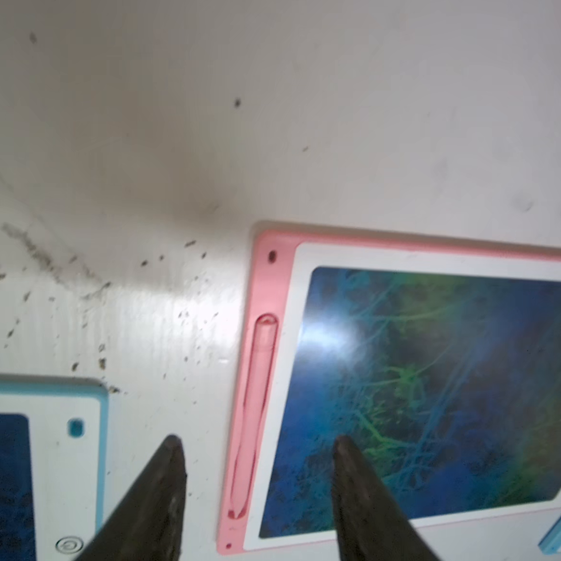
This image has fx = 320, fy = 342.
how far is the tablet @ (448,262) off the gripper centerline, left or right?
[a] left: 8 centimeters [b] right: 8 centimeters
[b]
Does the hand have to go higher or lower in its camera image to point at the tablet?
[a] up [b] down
[a]
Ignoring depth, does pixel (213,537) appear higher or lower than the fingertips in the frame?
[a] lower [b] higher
[a]
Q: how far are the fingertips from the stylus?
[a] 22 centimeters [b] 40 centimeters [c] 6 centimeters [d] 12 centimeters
[c]
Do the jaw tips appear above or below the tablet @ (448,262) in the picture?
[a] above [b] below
[b]
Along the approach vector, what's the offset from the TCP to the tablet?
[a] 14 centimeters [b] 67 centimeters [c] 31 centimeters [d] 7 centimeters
[d]
